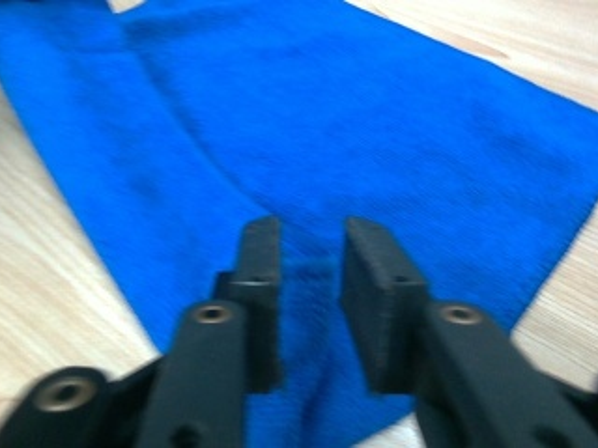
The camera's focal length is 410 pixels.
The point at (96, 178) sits 7.5 inches from the camera.
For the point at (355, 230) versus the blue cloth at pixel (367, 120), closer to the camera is the point at (355, 230).
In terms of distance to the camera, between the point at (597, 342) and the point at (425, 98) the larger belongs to the point at (425, 98).
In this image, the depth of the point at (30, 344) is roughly 6.1 inches.
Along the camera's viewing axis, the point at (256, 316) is 3.0 inches out.
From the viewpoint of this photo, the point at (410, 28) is 9.6 inches away.
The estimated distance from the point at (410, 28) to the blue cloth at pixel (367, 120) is 3.2 inches.
